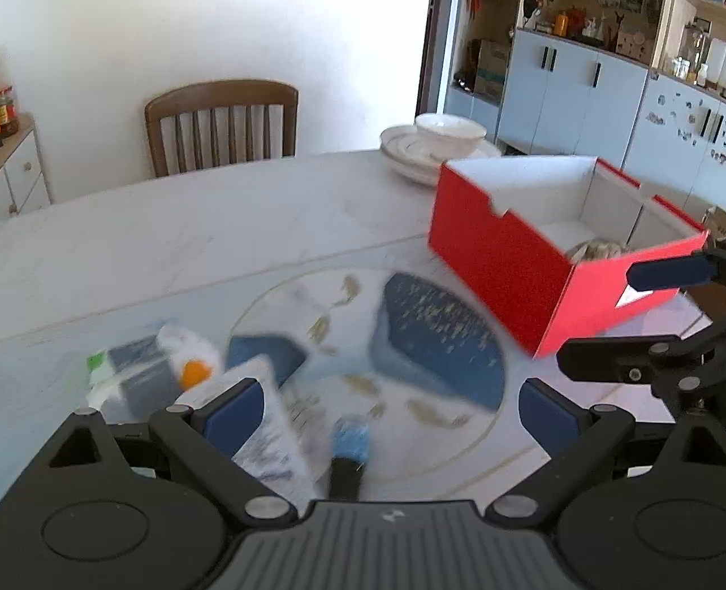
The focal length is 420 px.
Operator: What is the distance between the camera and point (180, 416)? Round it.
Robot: 0.09 metres.
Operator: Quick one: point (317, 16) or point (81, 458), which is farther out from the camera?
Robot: Point (317, 16).
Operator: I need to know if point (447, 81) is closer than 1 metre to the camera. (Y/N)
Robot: N.
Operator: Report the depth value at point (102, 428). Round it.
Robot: 0.08 metres.
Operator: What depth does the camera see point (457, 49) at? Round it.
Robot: 2.77 metres.
